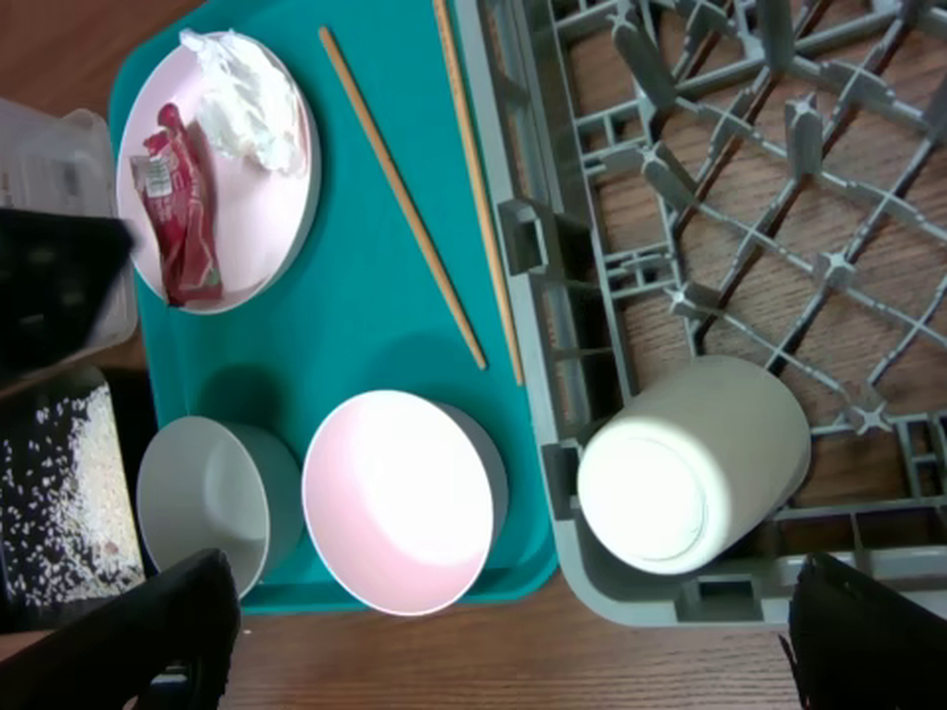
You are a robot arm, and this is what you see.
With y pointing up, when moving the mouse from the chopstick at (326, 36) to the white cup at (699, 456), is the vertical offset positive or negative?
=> negative
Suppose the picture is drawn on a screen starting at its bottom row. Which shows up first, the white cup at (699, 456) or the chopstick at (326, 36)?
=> the white cup
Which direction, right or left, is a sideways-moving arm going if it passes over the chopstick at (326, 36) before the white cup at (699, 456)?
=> right
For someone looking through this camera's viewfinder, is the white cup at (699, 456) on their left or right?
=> right
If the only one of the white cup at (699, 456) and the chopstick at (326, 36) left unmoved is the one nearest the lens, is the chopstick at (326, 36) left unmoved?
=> no
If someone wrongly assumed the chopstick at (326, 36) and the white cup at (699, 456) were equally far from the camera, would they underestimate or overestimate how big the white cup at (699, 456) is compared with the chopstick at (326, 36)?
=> overestimate
